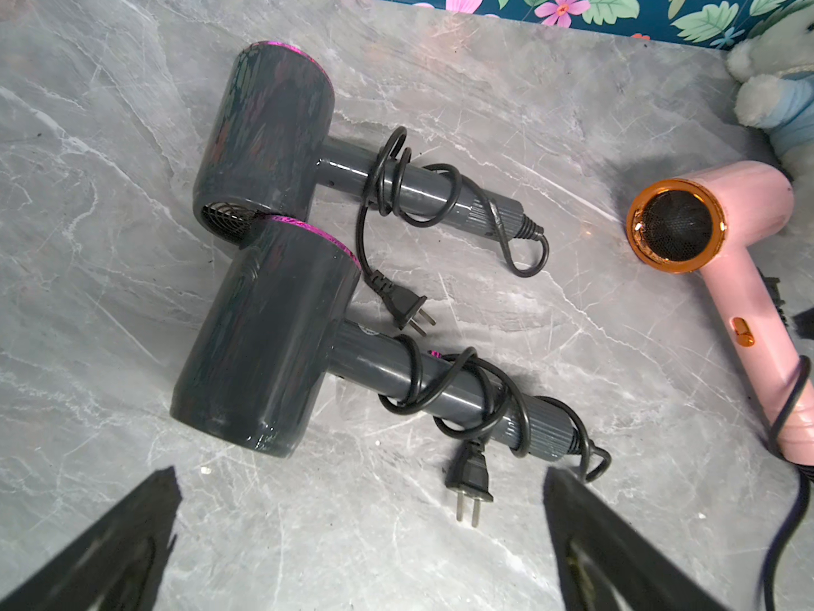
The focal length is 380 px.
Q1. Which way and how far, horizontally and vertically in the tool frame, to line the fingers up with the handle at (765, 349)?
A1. Right by 321 mm / down by 99 mm.

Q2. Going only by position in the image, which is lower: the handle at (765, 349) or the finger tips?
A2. The finger tips.

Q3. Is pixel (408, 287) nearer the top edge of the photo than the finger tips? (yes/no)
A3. Yes.

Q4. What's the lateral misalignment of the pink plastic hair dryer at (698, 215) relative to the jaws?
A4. Right by 281 mm.

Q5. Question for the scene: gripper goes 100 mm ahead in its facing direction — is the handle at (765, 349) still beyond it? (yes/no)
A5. Yes.

